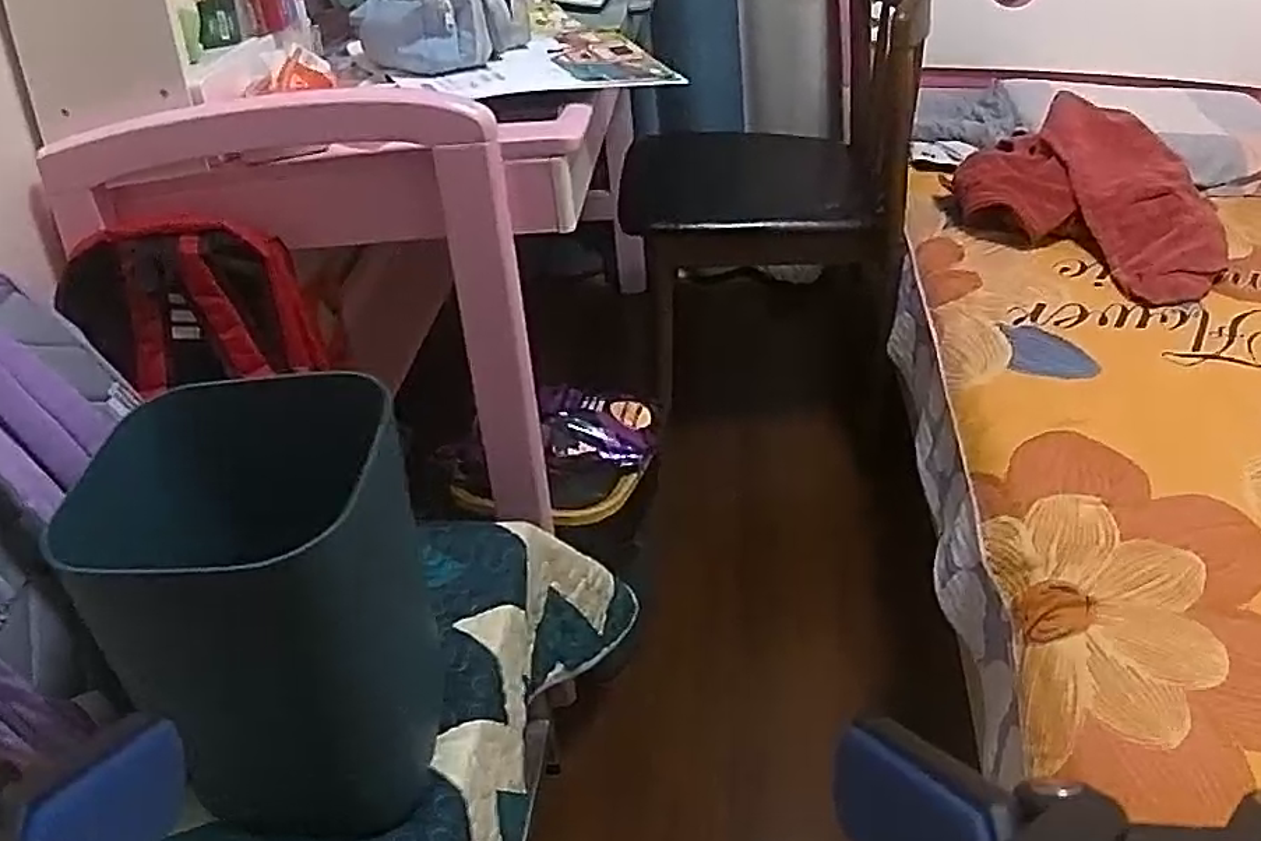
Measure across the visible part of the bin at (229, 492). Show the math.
Physical size ≈ 35.0 cm
Edges: (200, 384), (289, 833)
Size in the image = √((289 - 200)² + (833 - 384)²) = 458 px
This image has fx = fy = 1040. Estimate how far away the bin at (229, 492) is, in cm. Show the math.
Distance from the camera = focal length × physical size / size in the image = 1040 × 35.0 / 458 = 79.5 cm
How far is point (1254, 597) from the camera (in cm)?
76.3
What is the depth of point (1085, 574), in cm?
83.1
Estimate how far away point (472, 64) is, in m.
1.034
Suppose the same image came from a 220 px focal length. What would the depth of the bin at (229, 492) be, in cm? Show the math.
Distance from the camera = focal length × physical size / size in the image = 220 × 35.0 / 458 = 16.8 cm
